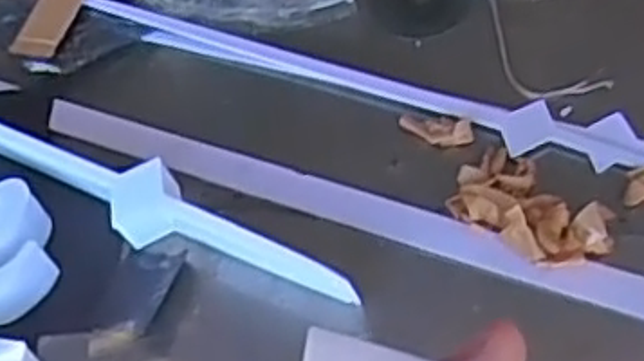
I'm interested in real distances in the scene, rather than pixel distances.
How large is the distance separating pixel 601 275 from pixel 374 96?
23.6 cm

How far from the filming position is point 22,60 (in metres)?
0.881

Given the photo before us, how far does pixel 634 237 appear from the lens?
2.279ft

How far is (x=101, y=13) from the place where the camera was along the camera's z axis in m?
0.890

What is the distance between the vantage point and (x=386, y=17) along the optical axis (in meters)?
0.840

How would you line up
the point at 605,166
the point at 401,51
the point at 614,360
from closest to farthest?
the point at 614,360 < the point at 605,166 < the point at 401,51

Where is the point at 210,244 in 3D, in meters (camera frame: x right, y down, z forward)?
(-0.079, 0.046, 0.738)

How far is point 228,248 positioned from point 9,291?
151 millimetres

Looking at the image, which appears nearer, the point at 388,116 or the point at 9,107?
the point at 388,116

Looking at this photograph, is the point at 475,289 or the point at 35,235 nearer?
the point at 475,289

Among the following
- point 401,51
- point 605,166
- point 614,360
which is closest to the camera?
point 614,360

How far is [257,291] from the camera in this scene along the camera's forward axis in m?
0.725

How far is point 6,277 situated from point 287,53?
281mm

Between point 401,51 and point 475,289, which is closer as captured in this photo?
point 475,289

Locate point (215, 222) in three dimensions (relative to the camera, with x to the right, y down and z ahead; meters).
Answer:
(-0.075, 0.030, 0.735)

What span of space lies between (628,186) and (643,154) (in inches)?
1.72

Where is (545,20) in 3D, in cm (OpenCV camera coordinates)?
(18.6, -13.3, 83.7)

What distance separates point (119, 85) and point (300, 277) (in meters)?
0.269

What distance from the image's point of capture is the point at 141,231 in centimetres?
73.2

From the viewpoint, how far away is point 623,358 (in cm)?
64.9

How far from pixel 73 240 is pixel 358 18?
0.286 m

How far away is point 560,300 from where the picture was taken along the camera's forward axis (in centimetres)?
66.1

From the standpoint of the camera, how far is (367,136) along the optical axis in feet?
2.621
